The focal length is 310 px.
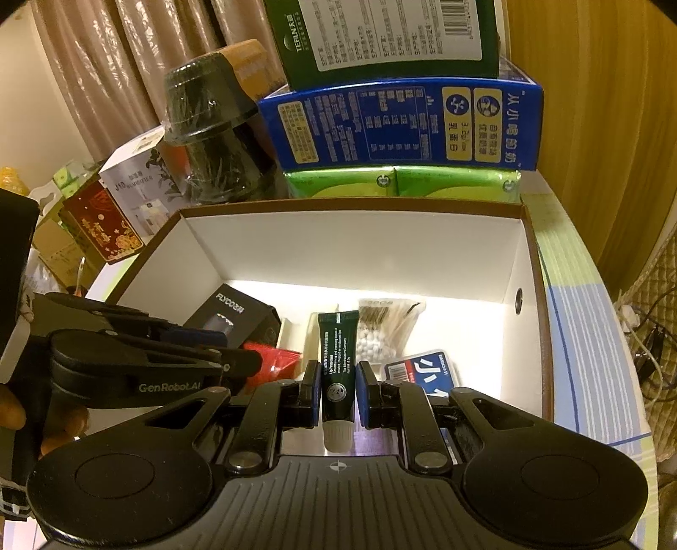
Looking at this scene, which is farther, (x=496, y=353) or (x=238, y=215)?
(x=238, y=215)

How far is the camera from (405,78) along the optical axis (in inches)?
9.14

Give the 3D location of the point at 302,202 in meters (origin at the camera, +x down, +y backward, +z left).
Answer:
(-0.077, -0.260, 0.029)

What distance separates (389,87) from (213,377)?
0.883 ft

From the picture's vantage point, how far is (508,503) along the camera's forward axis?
1.59 inches

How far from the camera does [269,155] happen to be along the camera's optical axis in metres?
0.367

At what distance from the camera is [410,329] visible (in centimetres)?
28.6

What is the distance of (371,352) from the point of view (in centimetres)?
24.6

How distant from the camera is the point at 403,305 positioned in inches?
11.22

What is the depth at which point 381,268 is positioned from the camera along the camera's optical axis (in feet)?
0.968

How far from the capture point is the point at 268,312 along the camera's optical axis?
286 mm

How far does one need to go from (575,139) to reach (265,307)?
573 mm

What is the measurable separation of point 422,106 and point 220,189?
0.250 metres

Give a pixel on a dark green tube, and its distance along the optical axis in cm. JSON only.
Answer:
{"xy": [337, 351], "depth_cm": 15.0}

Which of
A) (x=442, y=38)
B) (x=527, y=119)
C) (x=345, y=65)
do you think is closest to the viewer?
(x=442, y=38)

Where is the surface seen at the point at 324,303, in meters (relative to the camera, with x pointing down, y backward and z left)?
(0.011, -0.333, 0.013)

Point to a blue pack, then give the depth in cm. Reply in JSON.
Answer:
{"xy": [427, 372], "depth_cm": 22.8}

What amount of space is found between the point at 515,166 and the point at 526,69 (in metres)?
0.259

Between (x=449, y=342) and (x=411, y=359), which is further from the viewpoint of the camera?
(x=449, y=342)
